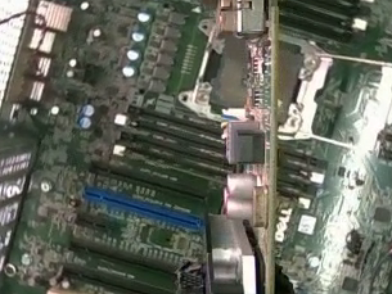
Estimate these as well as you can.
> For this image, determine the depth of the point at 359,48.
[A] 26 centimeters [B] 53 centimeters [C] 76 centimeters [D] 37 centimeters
D
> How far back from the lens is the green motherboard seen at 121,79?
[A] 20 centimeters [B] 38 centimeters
B
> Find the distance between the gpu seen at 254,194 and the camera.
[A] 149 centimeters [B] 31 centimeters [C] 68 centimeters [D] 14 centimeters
D
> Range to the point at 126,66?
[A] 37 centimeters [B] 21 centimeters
A
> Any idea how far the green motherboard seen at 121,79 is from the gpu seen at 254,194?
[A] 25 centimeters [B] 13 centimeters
A
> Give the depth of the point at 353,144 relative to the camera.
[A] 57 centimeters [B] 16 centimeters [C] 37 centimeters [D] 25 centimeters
C
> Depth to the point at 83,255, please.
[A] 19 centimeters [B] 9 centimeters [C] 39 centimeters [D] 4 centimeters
C
